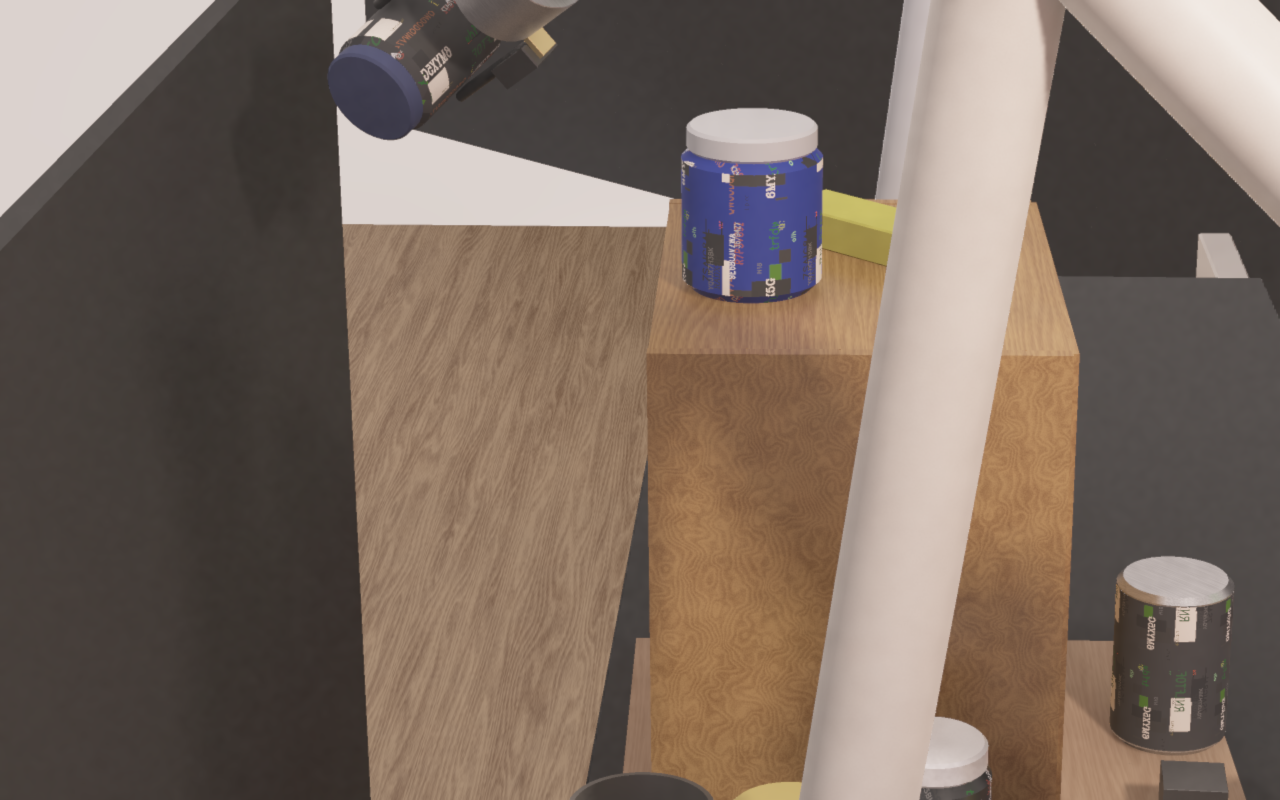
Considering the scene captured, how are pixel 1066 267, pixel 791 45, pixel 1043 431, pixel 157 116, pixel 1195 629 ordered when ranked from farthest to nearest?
pixel 791 45
pixel 1066 267
pixel 157 116
pixel 1195 629
pixel 1043 431

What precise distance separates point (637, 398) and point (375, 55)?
10.511ft

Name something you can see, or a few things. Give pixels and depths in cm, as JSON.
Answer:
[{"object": "jar", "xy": [406, 65], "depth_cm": 206.7}]

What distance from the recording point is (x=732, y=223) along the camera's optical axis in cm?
167.5

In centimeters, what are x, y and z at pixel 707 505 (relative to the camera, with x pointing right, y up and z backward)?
(3.9, -6.0, -164.1)

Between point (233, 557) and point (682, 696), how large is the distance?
29.60 inches

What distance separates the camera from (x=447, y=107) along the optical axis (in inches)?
275.24

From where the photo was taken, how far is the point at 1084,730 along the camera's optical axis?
1.87 meters

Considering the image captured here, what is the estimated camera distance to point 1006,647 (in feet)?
5.45

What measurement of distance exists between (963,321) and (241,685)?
4.071 ft

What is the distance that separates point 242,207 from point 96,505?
1.669 feet

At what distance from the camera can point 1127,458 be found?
2.33m

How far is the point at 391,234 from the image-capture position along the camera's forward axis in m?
6.26

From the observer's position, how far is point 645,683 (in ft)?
6.36

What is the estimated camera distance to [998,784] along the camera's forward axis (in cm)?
169.2

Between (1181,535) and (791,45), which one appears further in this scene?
(791,45)

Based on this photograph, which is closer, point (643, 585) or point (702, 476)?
point (702, 476)

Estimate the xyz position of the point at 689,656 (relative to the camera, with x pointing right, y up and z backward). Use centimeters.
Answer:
(2.9, -15.0, -167.4)
